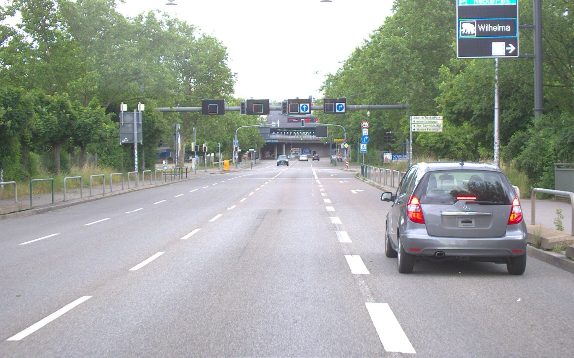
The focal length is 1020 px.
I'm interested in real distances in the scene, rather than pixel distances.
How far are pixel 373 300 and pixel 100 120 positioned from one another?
43646 mm

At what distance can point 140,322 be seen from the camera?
390 inches

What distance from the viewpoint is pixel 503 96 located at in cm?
4438

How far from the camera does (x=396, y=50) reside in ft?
238

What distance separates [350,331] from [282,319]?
3.11 feet

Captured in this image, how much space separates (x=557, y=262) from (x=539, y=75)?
88.8 ft

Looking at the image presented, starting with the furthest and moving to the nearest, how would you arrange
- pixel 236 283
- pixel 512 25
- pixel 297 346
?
pixel 512 25
pixel 236 283
pixel 297 346

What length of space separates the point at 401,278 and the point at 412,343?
5.00 metres

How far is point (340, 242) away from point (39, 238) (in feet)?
21.6

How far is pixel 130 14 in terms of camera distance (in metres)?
68.0

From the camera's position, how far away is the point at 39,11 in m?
68.6

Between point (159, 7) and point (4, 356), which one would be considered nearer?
point (4, 356)

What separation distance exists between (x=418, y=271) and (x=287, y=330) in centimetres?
438

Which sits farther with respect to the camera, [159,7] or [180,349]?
[159,7]

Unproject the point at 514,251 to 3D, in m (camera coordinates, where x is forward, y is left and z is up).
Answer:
(13.09, -2.93, -0.97)

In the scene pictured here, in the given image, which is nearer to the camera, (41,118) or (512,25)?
(512,25)

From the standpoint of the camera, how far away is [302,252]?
17690 mm

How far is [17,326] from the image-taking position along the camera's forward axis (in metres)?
9.70

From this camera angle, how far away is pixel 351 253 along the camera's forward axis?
17.5m

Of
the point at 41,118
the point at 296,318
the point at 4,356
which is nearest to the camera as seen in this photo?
the point at 4,356

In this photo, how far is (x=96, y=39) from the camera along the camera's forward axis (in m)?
66.0

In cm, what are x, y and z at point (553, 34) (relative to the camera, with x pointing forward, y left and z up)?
(4094, -1072, 560)

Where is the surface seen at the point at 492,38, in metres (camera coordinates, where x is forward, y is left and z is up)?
(39.68, -8.04, 5.26)
